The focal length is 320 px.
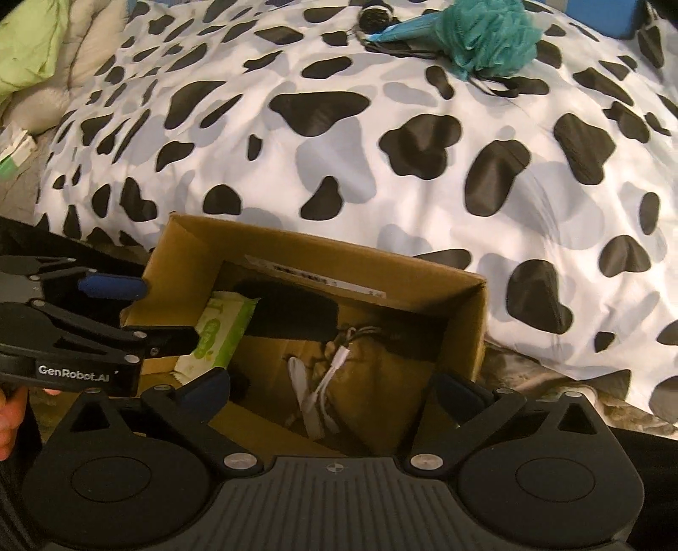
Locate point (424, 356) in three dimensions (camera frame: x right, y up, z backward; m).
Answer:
(0.072, -0.049, -0.245)

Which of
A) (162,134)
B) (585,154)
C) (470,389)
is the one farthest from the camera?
(162,134)

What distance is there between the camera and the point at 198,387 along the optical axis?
101mm

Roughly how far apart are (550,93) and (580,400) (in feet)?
1.03

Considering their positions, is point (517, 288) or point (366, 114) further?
point (366, 114)

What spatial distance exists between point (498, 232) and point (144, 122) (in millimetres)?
441

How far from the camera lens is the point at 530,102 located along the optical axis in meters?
0.22

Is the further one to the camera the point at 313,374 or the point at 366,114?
the point at 313,374

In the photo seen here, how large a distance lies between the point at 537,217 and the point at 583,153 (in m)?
0.09

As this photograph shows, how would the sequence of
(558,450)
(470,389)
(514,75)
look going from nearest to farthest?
(558,450) → (470,389) → (514,75)

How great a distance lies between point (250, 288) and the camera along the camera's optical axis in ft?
1.06

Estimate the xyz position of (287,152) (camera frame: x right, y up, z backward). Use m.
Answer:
(-0.042, 0.127, -0.262)

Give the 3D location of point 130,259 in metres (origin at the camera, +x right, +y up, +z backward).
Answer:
(-0.319, 0.055, -0.420)

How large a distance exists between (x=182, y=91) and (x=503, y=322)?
1.529ft

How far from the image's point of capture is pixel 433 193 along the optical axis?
0.23 metres

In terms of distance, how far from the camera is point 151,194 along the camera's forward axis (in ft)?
1.06

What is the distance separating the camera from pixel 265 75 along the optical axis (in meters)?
0.30

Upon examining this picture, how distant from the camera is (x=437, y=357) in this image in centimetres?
23.9

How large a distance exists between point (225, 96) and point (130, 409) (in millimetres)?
361

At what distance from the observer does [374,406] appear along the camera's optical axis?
26.3cm

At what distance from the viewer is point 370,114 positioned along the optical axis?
0.833ft

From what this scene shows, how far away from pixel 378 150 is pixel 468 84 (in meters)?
0.14

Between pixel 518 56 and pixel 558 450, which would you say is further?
pixel 518 56
